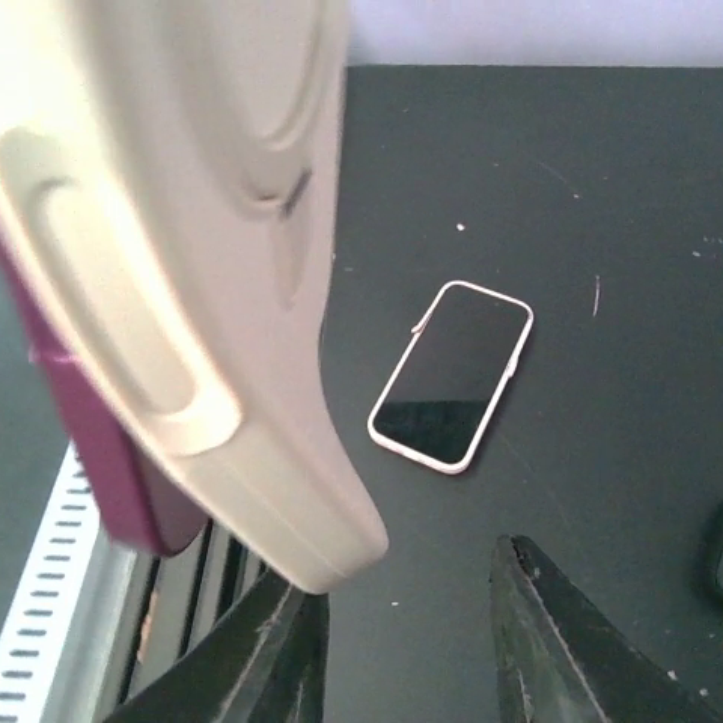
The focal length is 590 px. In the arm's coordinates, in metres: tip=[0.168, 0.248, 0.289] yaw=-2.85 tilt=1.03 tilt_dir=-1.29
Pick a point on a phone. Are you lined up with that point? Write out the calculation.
Phone: pixel (430, 414)
Spot straight below the gripper: (404, 692)
Offset right in the picture ≈ 0.019 m
Offset up in the picture ≈ 0.173 m
Picture right, in the arm's axes = (cos(yaw), sin(yaw)) = (cos(-2.85), sin(-2.85)) = (-0.958, -0.287)
Picture up, in the arm's axes = (-sin(yaw), cos(yaw)) = (0.287, -0.958)
Move = offset right · picture right + offset up · picture up = 0.019 · (-0.958, -0.287) + 0.173 · (0.287, -0.958) = (0.031, -0.171) m
New position = tip + move = (0.168, 0.248) + (0.031, -0.171) = (0.199, 0.077) m
Distance to move = √(0.031² + (-0.171)²) = 0.174 m
Lined up (within 0.02 m)? 0.174 ≥ 0.02, so no
